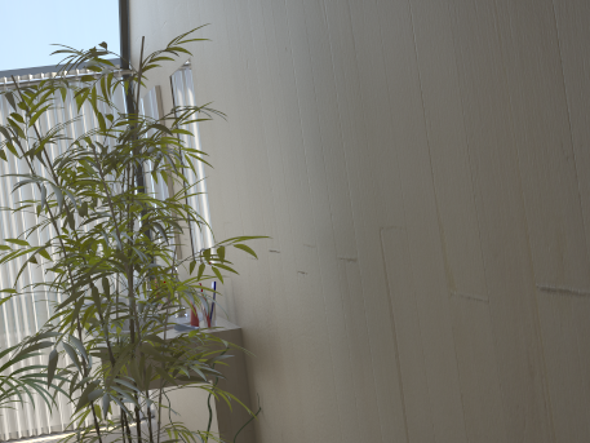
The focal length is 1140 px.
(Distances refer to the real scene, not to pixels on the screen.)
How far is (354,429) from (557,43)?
1540 millimetres

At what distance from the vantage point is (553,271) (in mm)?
1720

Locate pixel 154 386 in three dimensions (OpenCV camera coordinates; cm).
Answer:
(-52, 61, 421)

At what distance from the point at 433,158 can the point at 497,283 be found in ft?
1.01

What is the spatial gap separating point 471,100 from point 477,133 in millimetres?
56

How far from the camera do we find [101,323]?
9.99 ft

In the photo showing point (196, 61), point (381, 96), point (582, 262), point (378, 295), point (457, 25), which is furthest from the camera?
point (196, 61)

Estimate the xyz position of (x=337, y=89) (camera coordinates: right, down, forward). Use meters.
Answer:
(0.10, -0.31, 2.65)

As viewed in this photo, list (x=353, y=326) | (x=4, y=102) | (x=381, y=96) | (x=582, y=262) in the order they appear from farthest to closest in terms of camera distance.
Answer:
(x=4, y=102) → (x=353, y=326) → (x=381, y=96) → (x=582, y=262)

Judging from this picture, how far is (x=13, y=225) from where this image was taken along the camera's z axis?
21.3ft

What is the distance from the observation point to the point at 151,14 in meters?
5.55

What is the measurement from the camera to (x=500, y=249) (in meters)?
1.89

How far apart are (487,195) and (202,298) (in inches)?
51.9

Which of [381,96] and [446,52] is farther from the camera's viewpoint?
[381,96]

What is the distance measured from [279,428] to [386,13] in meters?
1.94

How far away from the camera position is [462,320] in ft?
6.88

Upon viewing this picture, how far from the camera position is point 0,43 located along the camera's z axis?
1646 cm

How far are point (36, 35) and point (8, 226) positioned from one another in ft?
34.8

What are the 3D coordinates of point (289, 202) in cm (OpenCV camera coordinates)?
(-2, -6, 326)

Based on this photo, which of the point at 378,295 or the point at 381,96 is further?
the point at 378,295

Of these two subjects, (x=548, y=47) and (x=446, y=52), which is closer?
(x=548, y=47)

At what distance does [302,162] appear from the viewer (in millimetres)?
3058

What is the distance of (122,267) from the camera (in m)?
3.00
